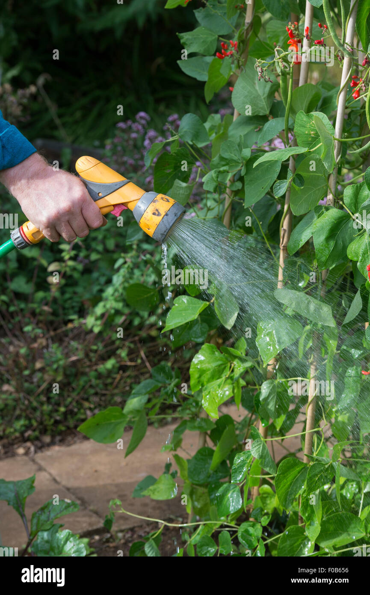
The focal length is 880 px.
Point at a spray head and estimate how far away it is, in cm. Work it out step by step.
Position in the image: (130, 198)
Edges: (75, 165), (173, 224)
Span in the image = √((173 − 75)² + (224 − 165)²) = 114 px
Physical span ≈ 13.9 cm
Depth = focal length × physical span / span in the image = 880 × 13.9 / 114 = 107.3 cm
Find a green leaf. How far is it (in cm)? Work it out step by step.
Position in the image: (333, 237)
Edges: (325, 268), (338, 209)
Span in the image = √((338 − 325)² + (268 − 209)²) = 60 px
Physical span ≈ 7.1 cm
Depth = focal length × physical span / span in the image = 880 × 7.1 / 60 = 104.1 cm
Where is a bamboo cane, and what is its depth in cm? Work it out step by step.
Position in the image: (287, 196)
Edges: (255, 496), (309, 4)
Span in the image = √((309 − 255)² + (496 − 4)²) = 495 px
Physical span ≈ 66.5 cm
Depth = focal length × physical span / span in the image = 880 × 66.5 / 495 = 118.2 cm
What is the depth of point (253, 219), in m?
1.272
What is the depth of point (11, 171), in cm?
110.4
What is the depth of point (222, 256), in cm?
122.1
